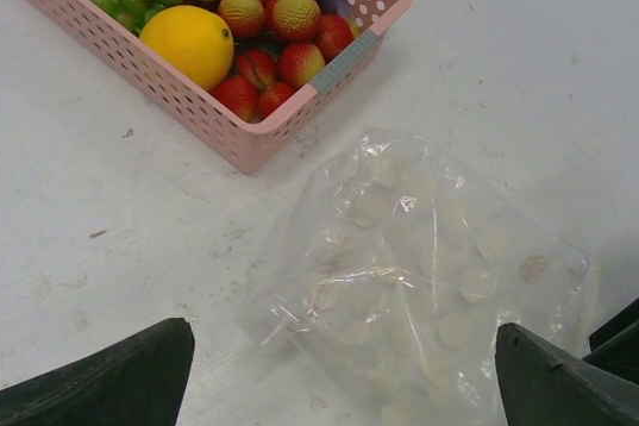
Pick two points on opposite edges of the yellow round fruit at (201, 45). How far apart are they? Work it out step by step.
Real size ≈ 6.5 cm
Endpoints: (159, 13), (230, 67)
Size in the image = sqrt((230 - 159)^2 + (67 - 13)^2) = 89 px
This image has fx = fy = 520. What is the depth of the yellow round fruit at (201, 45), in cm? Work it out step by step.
Distance from the camera = focal length * real size / size in the image = 520 * 6.5 / 89 = 38.0 cm
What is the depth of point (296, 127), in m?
0.455
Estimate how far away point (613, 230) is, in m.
0.515
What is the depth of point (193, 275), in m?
0.405
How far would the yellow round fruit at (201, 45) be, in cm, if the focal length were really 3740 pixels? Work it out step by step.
Distance from the camera = focal length * real size / size in the image = 3740 * 6.5 / 89 = 273.1 cm
